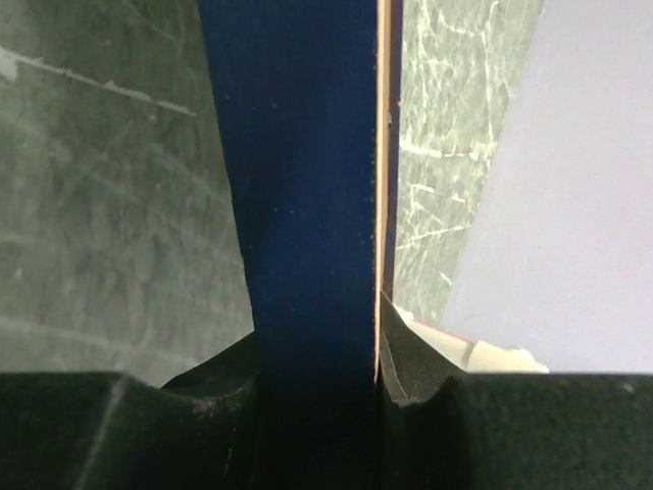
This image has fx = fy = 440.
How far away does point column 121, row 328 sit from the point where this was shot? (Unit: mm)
260 mm
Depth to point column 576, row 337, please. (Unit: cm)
55.7 cm
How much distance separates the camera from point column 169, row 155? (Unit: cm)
24.6 cm
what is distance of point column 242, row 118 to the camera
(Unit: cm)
5.8 cm
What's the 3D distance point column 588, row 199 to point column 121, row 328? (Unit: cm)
55.4 cm
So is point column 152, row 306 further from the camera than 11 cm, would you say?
yep
